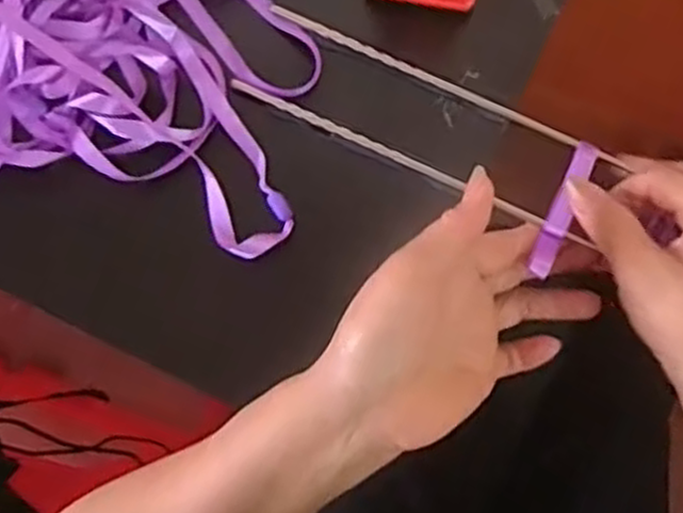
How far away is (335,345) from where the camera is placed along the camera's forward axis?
369 millimetres

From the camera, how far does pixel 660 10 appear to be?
81.8cm

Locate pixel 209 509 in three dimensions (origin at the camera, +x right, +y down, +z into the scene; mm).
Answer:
(-61, 116, 380)

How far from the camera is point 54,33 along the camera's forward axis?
434 millimetres

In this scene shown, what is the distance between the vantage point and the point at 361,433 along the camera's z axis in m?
0.36

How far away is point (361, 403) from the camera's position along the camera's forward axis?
0.36 m

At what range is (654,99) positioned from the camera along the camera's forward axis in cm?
96.0

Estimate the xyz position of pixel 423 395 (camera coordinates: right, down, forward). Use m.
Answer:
(0.037, 0.062, 0.371)

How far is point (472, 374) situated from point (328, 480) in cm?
8.4

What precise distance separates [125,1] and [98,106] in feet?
0.21

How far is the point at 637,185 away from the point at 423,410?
15.9 cm

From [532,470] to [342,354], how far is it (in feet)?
0.91

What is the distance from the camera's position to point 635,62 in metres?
0.90

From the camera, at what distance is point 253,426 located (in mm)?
385

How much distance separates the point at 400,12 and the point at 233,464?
261mm

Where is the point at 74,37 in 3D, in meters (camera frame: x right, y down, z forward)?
(-0.144, -0.118, 0.435)

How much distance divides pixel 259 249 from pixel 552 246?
0.15 metres

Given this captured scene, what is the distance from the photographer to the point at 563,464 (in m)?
0.58
